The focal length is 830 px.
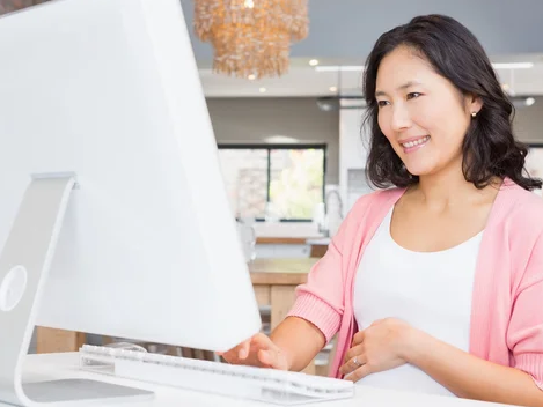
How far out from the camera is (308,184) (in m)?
9.91

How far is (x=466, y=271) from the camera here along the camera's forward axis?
1.35 meters

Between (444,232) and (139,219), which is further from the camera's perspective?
(444,232)

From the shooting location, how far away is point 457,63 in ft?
4.62

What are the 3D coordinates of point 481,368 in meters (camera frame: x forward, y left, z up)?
(1.21, -0.30, -0.24)

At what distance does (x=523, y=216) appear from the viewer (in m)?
1.32

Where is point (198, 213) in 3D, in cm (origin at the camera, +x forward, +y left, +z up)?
(81, 7, -1)

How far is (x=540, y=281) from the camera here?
1.27m

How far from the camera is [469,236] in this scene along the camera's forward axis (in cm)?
139

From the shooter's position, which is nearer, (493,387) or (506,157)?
(493,387)

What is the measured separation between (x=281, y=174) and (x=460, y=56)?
8.58 meters

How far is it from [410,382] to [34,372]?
23.0 inches

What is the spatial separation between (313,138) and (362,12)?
3.89m

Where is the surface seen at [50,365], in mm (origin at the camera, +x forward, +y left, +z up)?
(1284, 343, -252)

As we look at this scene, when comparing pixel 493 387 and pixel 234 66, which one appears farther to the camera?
pixel 234 66

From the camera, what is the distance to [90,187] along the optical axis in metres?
0.92

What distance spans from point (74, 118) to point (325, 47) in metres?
5.17

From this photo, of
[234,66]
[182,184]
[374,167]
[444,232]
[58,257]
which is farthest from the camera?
[234,66]

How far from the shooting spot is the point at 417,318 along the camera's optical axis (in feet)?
4.56

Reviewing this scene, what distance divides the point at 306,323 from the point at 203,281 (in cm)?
70

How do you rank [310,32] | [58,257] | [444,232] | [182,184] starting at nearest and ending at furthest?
[182,184]
[58,257]
[444,232]
[310,32]

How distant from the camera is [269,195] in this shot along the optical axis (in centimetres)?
1002

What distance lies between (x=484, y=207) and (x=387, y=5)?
4.72m
